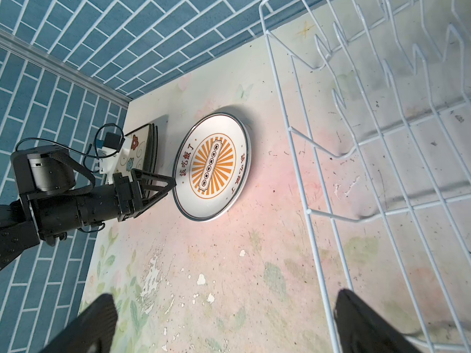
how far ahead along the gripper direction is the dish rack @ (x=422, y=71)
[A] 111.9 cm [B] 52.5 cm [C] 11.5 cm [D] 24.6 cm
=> D
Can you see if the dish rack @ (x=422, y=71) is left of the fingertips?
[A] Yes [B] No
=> B
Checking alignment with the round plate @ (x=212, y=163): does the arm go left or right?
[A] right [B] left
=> B
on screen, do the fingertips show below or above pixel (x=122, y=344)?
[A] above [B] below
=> A
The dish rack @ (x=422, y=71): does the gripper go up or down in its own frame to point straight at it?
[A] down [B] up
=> B
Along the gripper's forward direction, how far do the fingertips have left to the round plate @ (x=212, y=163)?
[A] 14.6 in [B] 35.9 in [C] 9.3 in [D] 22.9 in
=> A
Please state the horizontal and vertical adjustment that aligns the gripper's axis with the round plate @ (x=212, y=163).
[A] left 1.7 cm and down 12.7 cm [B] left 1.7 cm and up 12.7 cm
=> A
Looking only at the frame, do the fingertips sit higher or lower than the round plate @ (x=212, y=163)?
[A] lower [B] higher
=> A
